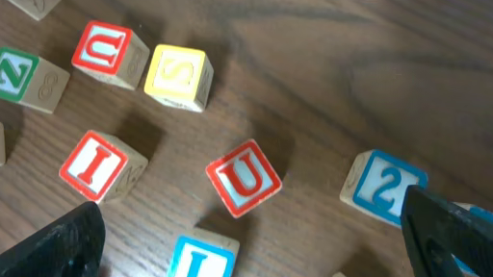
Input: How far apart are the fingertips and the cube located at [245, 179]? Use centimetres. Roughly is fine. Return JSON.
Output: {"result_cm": 7}
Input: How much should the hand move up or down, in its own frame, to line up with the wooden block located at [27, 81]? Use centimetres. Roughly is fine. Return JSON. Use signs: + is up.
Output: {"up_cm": 1}
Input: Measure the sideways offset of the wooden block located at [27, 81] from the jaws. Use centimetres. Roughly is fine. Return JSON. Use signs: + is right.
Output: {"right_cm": -13}
